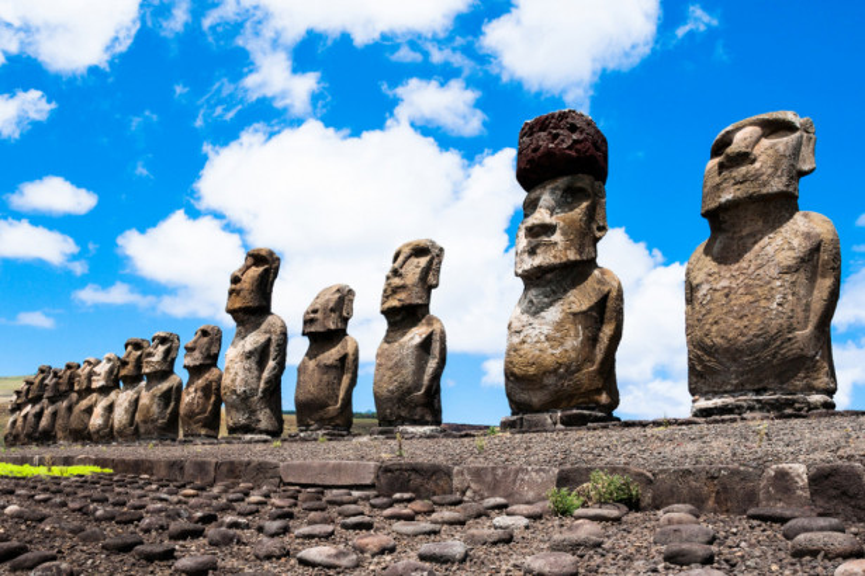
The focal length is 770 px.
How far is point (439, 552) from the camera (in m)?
4.027
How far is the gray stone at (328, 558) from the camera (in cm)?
427.7
